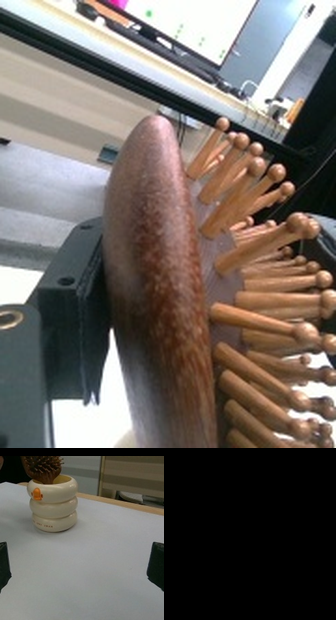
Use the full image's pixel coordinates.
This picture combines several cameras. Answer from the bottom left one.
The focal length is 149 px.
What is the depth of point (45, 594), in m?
0.198
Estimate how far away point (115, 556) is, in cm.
25.3
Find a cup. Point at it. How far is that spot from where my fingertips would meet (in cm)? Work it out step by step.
Where the fingertips would meet: pixel (76, 546), depth ≈ 11.2 cm
Cup: pixel (54, 507), depth ≈ 28.2 cm
Ahead = object depth − fingertip depth = 28.2 − 11.2 = 17.0 cm
Right of the fingertips ≈ -2.7 cm
Down from the fingertips ≈ -6.4 cm
Total distance = √(ahead² + right² + down²) = √(17.0² + (-2.7)² + (-6.4)²) = 18.4 cm
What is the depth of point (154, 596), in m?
0.191
